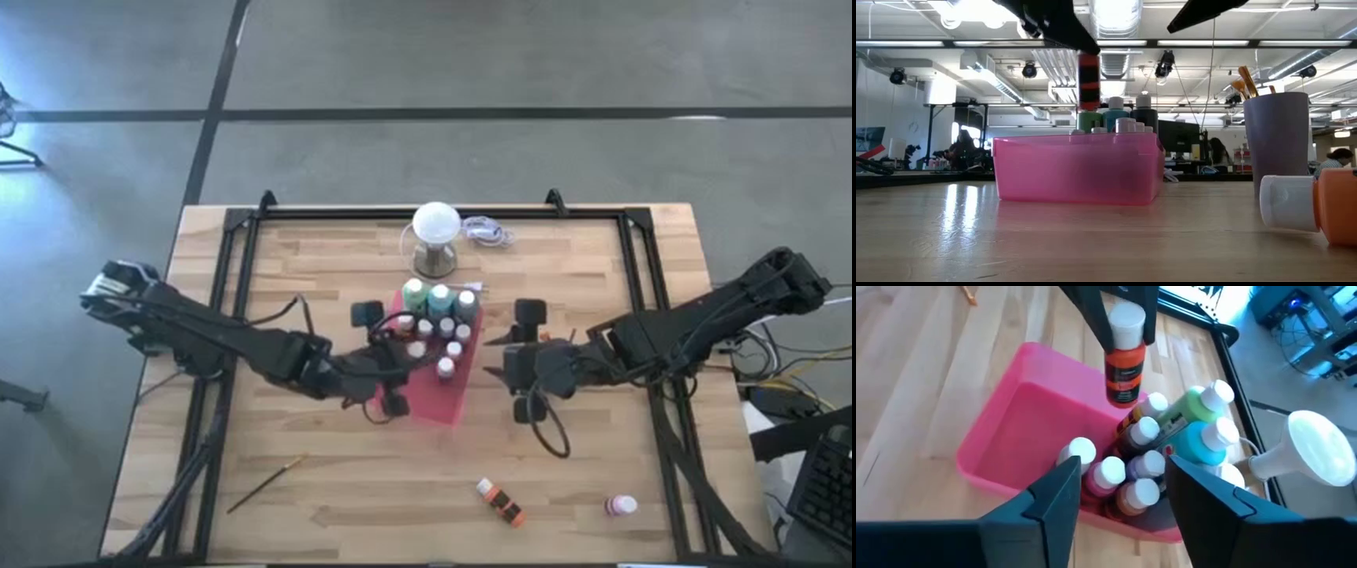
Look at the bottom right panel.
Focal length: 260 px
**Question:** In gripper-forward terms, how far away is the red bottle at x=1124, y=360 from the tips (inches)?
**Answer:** 3.6 in

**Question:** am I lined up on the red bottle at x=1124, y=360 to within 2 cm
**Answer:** Nope

